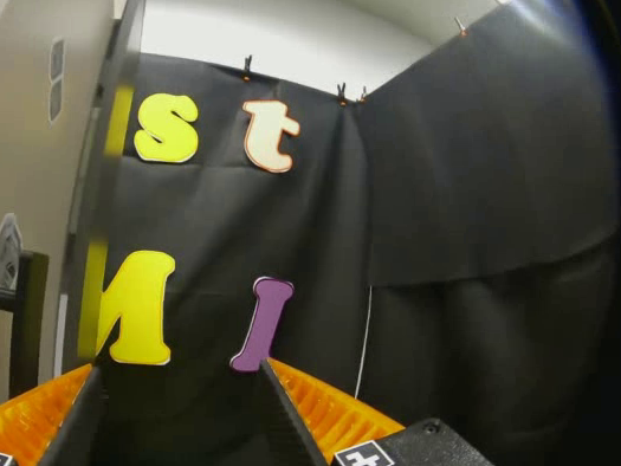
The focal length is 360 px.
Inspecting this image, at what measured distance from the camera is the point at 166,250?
835 millimetres

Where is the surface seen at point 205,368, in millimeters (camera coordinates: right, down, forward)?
(-250, 401, 843)

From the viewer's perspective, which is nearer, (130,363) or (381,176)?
(130,363)

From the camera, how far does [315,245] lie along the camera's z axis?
110.0cm

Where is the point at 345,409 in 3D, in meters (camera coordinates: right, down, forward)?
(0.019, 0.068, 0.111)

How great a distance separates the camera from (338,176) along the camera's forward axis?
1192mm

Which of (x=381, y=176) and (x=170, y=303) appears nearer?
(x=170, y=303)

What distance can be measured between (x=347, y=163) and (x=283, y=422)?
1162mm

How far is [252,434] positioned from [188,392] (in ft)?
0.917

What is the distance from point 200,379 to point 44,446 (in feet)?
2.854

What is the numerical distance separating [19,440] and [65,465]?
0.059 ft

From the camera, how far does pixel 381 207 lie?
1200 millimetres

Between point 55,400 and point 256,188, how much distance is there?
3.100 feet

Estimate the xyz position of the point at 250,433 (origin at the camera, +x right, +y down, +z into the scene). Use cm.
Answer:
(-11.6, 66.5, 89.3)

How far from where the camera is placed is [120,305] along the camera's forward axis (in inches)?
29.19

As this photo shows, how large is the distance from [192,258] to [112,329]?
11.20 inches

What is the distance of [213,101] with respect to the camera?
0.999 meters

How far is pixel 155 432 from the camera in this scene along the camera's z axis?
734 millimetres

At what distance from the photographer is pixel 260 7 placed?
4.103 ft

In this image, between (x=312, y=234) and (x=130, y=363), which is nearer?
(x=130, y=363)

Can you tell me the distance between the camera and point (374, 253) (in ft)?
3.897
